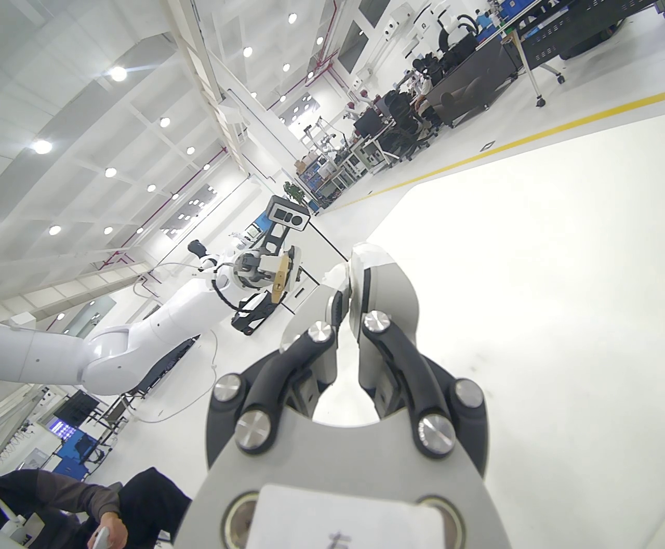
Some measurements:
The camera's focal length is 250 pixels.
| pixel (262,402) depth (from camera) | 2.4 inches |
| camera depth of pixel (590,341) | 6.8 inches |
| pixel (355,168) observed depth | 218.8 inches |
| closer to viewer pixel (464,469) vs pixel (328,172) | pixel (464,469) |
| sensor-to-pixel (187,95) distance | 155.4 inches |
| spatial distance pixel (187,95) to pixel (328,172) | 115.1 inches |
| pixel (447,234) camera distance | 16.6 inches |
